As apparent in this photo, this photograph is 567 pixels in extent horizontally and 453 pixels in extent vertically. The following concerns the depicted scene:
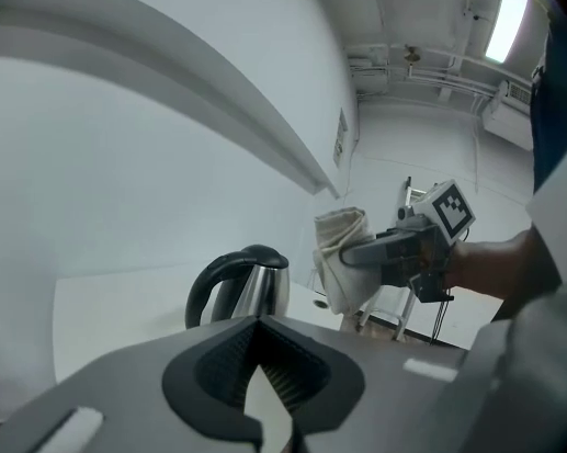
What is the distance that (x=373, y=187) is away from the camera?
197.5 cm

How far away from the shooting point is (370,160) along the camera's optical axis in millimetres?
2000

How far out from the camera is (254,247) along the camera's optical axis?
28.6 cm

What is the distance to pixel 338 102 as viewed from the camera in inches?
49.09

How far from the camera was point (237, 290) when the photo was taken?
0.811 feet

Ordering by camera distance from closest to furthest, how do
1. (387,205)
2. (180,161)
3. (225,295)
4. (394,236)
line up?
(394,236) < (225,295) < (180,161) < (387,205)

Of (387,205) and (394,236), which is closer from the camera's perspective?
(394,236)

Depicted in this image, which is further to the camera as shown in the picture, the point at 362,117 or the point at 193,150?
the point at 362,117

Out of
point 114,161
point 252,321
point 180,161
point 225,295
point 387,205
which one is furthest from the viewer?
point 387,205

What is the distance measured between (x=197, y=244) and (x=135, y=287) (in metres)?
0.30

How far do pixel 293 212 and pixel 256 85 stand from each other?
0.95 meters

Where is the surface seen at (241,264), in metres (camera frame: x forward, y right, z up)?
(0.238, -0.062, -0.058)

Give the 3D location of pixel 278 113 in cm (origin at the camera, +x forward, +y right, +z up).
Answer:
(61.3, -1.1, 46.2)

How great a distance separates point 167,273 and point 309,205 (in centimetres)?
136.2

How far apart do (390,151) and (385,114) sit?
56.7cm

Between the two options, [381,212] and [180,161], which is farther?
[381,212]

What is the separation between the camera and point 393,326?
1.76 metres

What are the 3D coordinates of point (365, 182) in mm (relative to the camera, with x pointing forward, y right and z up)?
(2012, 1044, 559)

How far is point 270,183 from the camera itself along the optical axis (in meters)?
0.95

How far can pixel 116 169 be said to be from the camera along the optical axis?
0.995 ft

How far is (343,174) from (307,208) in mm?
723

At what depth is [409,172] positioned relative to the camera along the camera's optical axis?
181.1 centimetres

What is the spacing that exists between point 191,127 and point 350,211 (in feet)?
1.84
